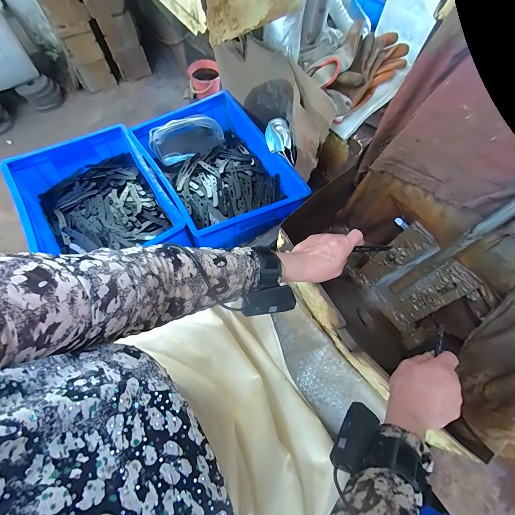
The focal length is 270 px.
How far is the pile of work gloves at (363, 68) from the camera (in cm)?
54.2
